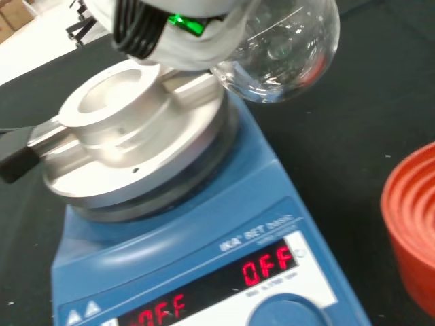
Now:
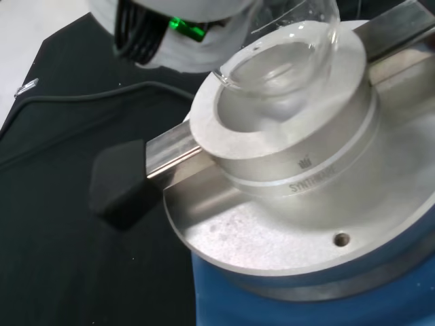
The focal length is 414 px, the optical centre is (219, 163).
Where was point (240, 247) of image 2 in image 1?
[82, 184]
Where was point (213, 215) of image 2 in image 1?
[71, 171]
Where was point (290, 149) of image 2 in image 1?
[110, 118]
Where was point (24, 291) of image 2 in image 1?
out of view
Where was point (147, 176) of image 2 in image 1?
[28, 145]
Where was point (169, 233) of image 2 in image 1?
hidden
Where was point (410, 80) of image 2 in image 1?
[195, 91]
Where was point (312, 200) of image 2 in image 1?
[128, 155]
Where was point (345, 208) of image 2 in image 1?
[143, 155]
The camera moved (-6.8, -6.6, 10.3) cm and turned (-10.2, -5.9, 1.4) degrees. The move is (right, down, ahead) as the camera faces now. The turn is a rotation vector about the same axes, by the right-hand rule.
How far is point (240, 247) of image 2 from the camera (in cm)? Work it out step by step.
In image 1: (82, 184)
Lens distortion: small
With the camera's turn undone = (82, 184) rotated by (10.2, 5.9, -1.4) degrees = (127, 113)
Shift in y = 113 - 247 = -134 px
Pixels from centre = 113 - 163 = -50 px
Depth = (focal length * move down - pixels from centre * move ahead) / shift = (414 * (-6.6) - (-50) * 10.3) / (-134) = (-2732.4 - (-515)) / (-134) = -2217.4 / (-134) = 16.5 cm
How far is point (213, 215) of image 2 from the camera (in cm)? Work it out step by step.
In image 1: (71, 171)
Lens distortion: small
With the camera's turn undone = (71, 171) rotated by (10.2, 5.9, -1.4) degrees = (116, 101)
Shift in y = 101 - 215 = -114 px
Pixels from centre = 101 - 163 = -62 px
Depth = (focal length * move down - pixels from centre * move ahead) / shift = (414 * (-6.6) - (-62) * 10.3) / (-114) = (-2732.4 - (-638.6)) / (-114) = -2093.8 / (-114) = 18.4 cm
